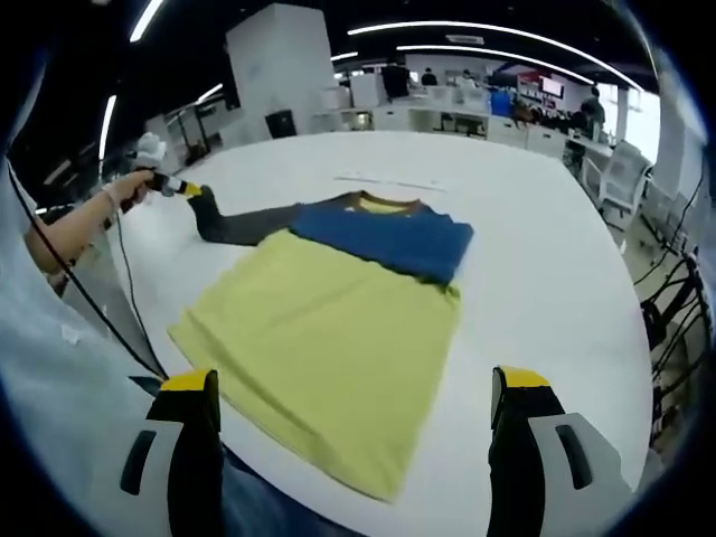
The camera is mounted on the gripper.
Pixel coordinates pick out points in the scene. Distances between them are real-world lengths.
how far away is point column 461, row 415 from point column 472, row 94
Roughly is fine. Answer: roughly 2528 millimetres
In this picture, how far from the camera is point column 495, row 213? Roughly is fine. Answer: roughly 393 millimetres
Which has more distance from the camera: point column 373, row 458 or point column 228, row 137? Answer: point column 228, row 137
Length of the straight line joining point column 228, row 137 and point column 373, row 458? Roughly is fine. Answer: roughly 2407 millimetres
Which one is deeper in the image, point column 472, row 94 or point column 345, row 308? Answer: point column 472, row 94
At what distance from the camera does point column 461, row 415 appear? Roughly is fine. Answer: roughly 170 millimetres
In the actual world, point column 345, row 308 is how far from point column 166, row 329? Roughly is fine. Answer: roughly 304 millimetres
